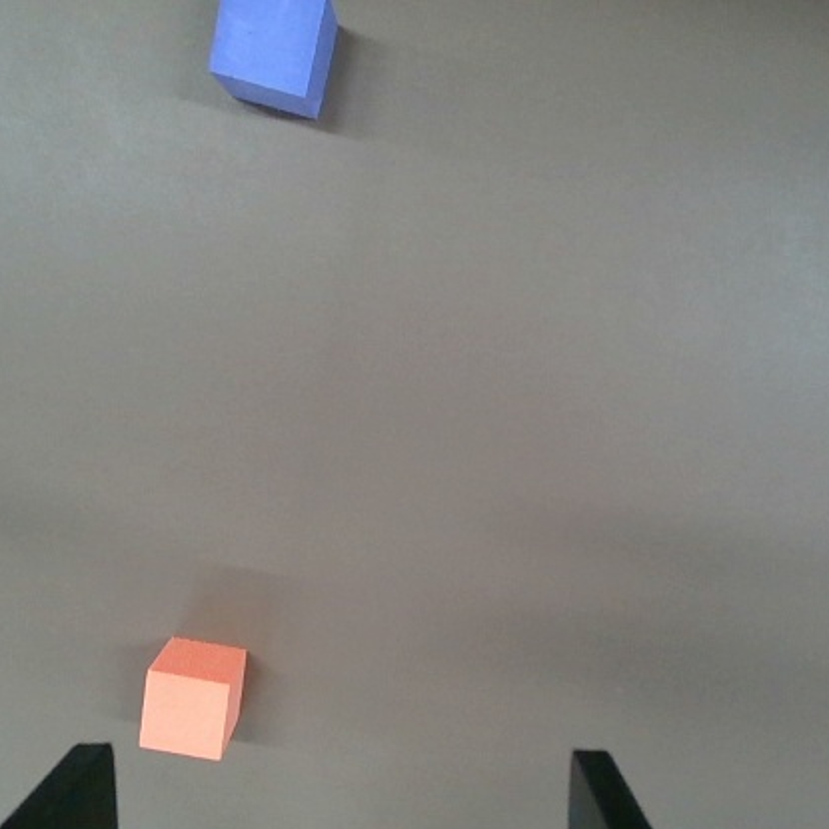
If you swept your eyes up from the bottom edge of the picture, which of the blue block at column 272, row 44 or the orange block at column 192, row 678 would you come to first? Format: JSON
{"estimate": "the orange block"}
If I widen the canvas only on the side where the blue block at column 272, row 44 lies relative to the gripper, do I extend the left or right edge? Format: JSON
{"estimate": "left"}
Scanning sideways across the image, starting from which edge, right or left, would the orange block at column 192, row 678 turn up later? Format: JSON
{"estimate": "right"}
